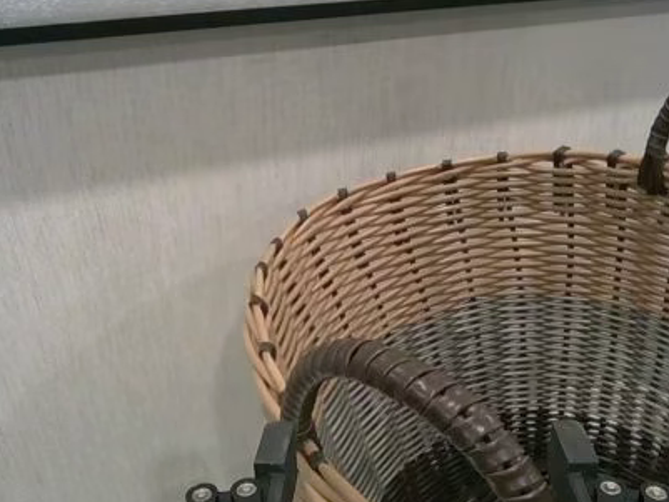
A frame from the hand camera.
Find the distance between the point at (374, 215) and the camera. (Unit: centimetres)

46.9 centimetres

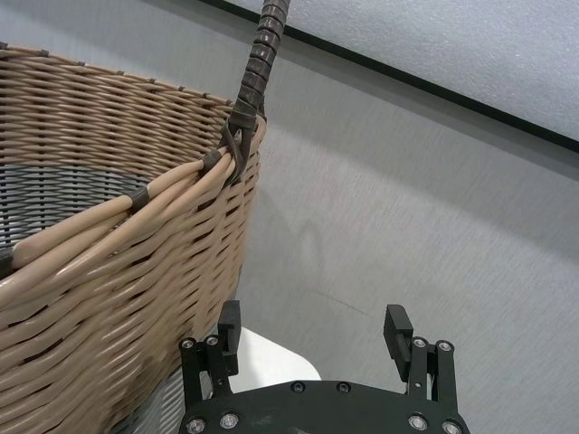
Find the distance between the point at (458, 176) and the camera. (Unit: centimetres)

48.0 centimetres

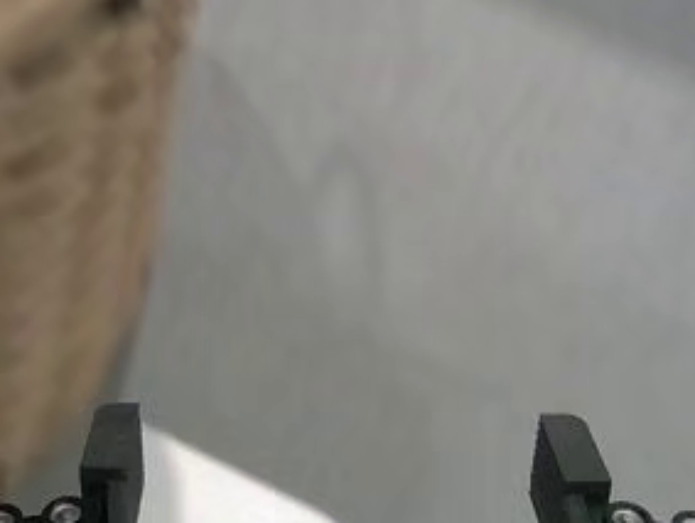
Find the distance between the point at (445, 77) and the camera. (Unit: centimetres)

52.3 centimetres

